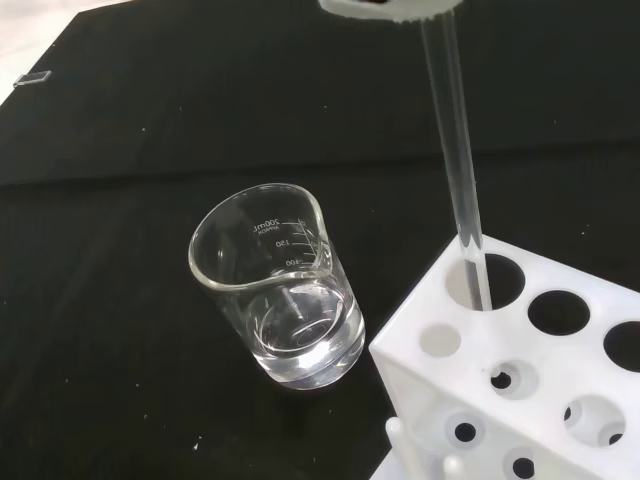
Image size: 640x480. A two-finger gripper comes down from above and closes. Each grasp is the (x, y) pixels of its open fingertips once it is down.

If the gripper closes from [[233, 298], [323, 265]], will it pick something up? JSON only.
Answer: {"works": false, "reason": "too_narrow"}

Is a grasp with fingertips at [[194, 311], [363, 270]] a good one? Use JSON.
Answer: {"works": true}

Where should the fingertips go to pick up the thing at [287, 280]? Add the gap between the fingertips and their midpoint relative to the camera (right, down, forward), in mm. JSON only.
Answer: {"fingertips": [[194, 315], [352, 229]], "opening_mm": 90, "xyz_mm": [-24, 16, 307]}

